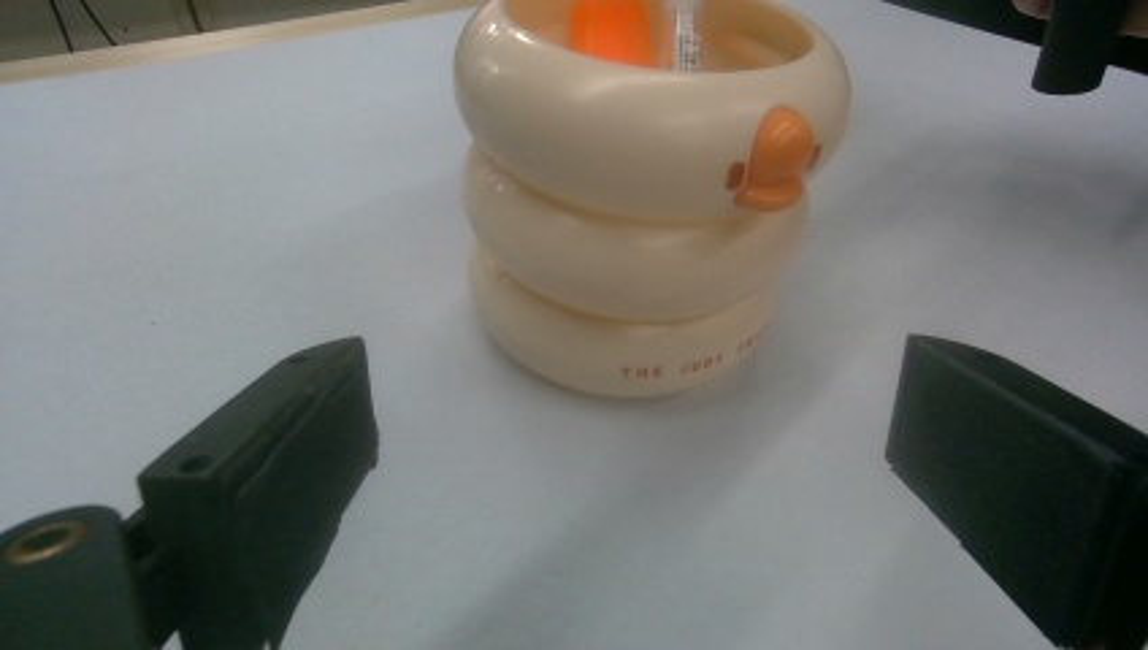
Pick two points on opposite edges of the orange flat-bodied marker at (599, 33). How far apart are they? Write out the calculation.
True size ≈ 2.4 cm
Edge pixels: (569, 33), (648, 33)
Apparent size = 648 - 569 = 79 px
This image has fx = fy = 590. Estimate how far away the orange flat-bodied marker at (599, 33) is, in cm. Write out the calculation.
Depth = focal length * true size / apparent size = 590 * 2.4 / 79 = 17.9 cm
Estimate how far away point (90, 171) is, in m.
0.255
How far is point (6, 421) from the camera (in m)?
0.165
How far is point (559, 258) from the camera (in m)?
0.146
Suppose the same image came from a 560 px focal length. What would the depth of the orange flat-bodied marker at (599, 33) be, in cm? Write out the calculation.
Depth = focal length * true size / apparent size = 560 * 2.4 / 79 = 17.0 cm
